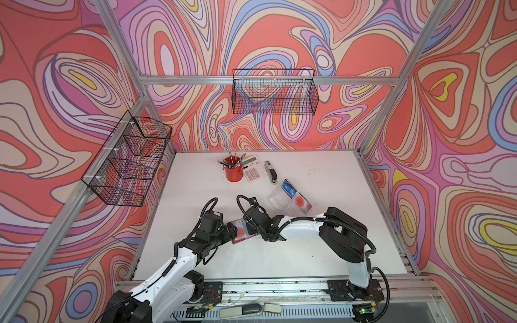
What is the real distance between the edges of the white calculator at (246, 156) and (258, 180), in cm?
16.0
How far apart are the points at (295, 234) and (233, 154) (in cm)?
58.2
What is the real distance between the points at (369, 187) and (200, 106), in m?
1.013
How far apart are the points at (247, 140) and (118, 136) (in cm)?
66.6
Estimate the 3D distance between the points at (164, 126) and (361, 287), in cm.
95.9
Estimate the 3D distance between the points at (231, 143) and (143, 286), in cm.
90.9
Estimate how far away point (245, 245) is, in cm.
86.8
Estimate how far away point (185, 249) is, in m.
0.585
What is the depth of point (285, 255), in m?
0.838
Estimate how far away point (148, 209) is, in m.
1.004
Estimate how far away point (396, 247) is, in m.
0.875
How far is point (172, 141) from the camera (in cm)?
122.0
